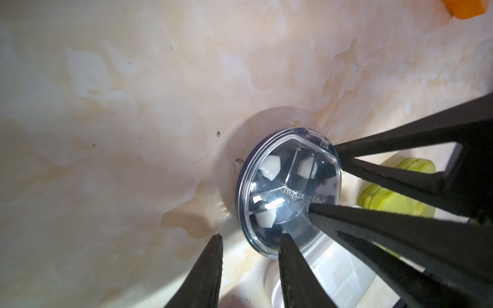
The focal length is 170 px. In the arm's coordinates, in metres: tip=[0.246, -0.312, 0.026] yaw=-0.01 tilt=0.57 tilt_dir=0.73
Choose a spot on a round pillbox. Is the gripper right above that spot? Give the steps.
Round pillbox: at (287, 187)
Going straight down, the gripper lands at: (237, 233)
Error right in the picture ~ 0.030 m
Error up in the picture ~ 0.027 m
Picture right, in the arm's axes = (cos(yaw), sin(yaw)) = (cos(-0.01), sin(-0.01)) = (1.000, -0.010)
Picture up, in the arm's axes = (-sin(yaw), cos(yaw)) = (0.010, 1.000)
Move = error right * picture right + error up * picture up = 0.030 * (1.000, -0.010) + 0.027 * (0.010, 1.000) = (0.030, 0.027) m
Target = tip + move = (0.246, -0.312) + (0.030, 0.027) = (0.276, -0.285) m
Distance to move = sqrt(0.030**2 + 0.027**2) = 0.040 m
Lined up (within 0.02 m)? 0.040 >= 0.02, so no
